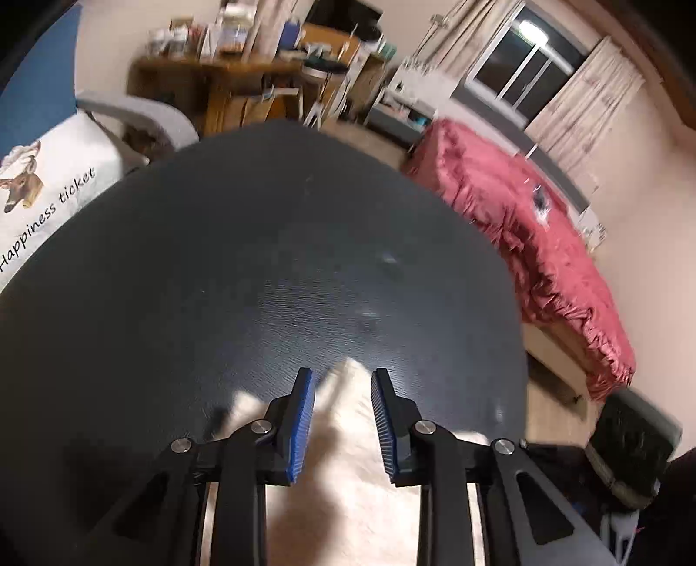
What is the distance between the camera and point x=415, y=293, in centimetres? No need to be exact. 27 cm.
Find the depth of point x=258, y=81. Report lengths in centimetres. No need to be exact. 74 cm.
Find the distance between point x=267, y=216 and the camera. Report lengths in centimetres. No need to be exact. 25 cm.
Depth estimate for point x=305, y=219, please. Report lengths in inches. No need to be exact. 11 in.
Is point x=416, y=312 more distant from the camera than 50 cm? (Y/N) N.
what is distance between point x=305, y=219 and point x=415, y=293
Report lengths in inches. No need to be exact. 5 in.
